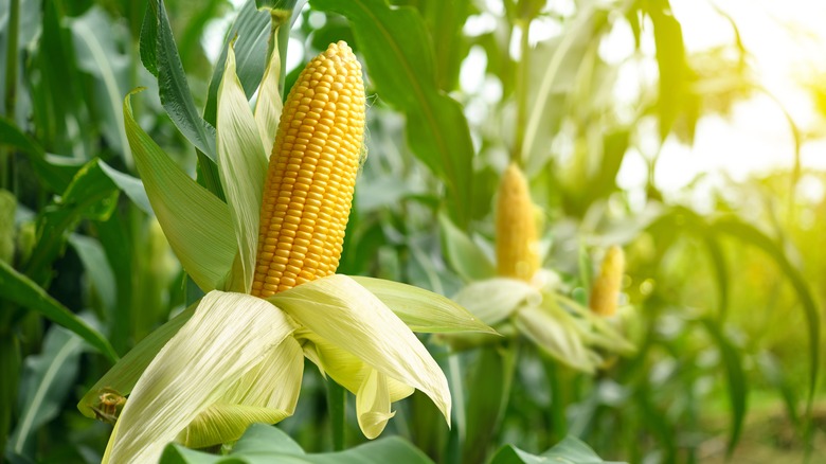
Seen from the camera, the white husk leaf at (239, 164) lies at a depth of fifty-nine centimetres.
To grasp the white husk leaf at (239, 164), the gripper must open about three centimetres.
